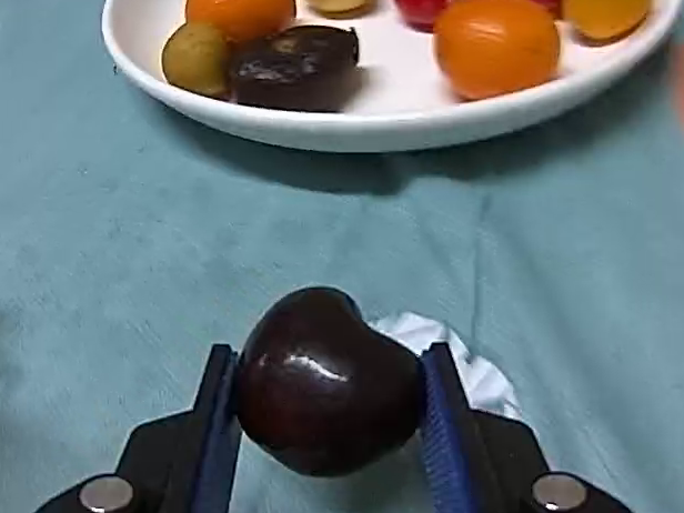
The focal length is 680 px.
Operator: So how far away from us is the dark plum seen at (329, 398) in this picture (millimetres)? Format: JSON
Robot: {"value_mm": 103}
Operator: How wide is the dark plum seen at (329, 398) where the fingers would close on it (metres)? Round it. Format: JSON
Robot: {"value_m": 0.03}
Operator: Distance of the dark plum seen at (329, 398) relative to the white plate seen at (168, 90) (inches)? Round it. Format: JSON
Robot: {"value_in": 6}
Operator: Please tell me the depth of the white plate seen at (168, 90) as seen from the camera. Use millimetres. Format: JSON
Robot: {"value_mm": 224}
